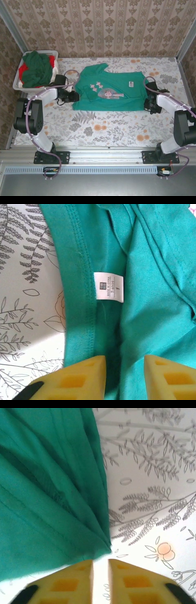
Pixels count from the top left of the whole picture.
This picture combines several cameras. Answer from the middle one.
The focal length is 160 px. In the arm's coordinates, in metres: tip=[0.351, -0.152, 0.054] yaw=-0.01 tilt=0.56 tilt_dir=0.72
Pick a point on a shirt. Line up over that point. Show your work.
Shirt: pixel (162, 298)
Spot straight below the gripper: (109, 347)
Offset right in the image ≈ 0.048 m
Offset up in the image ≈ 0.033 m
Image right, in the arm's axes = (cos(yaw), sin(yaw)) = (cos(-0.01), sin(-0.01)) = (1.000, -0.010)
Image up, in the arm's axes = (-sin(yaw), cos(yaw)) = (0.010, 1.000)
Move = offset right × image right + offset up × image up = 0.048 × (1.000, -0.010) + 0.033 × (0.010, 1.000) = (0.048, 0.033) m
Goal = tip + move = (0.351, -0.152) + (0.048, 0.033) = (0.399, -0.119) m
Distance to move = √(0.048² + 0.033²) = 0.058 m
Lined up to begin with (within 0.02 m)? 0.058 ≥ 0.02, so no
